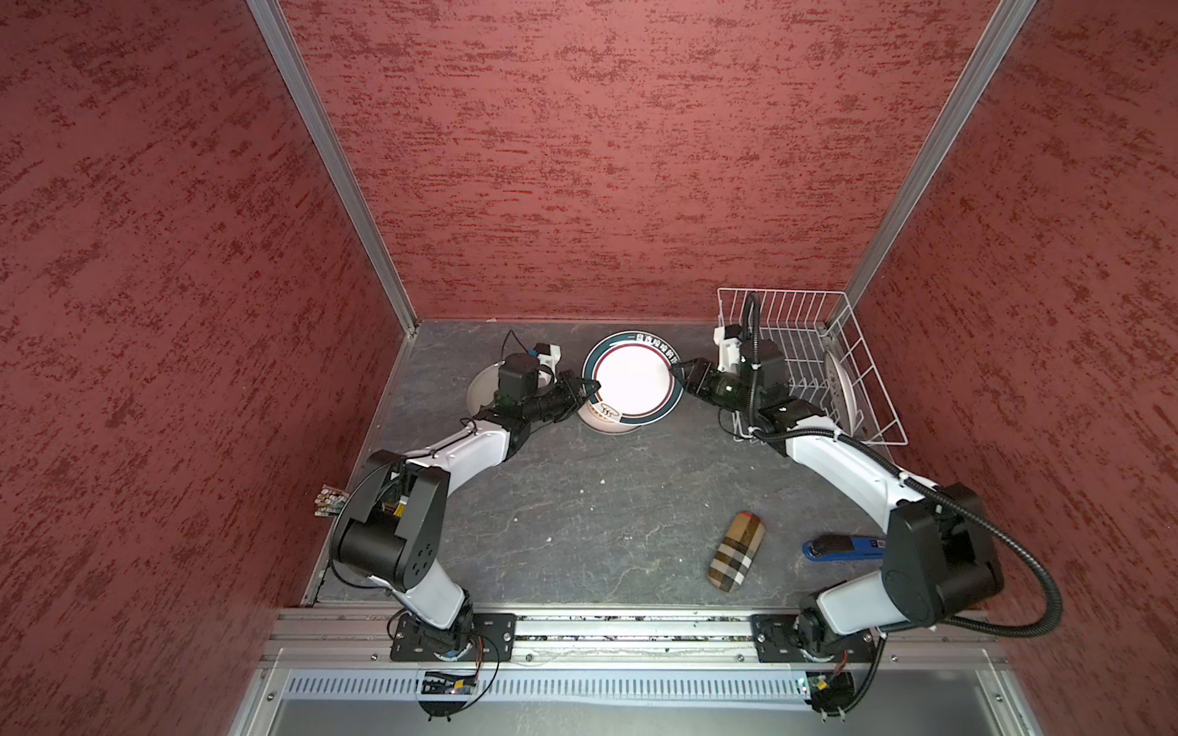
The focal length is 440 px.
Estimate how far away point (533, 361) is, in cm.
74.1
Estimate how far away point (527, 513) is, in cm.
89.8
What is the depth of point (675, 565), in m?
0.834
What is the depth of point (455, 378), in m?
1.119
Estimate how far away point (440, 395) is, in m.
1.087
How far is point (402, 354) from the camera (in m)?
1.239
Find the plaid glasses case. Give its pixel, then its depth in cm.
(735, 551), 81.8 cm
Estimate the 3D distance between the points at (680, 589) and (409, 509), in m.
0.547
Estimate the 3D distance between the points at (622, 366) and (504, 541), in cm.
41.5
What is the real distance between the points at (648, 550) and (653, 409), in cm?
27.0
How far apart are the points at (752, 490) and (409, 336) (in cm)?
100.6
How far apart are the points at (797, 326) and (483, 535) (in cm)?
95.1
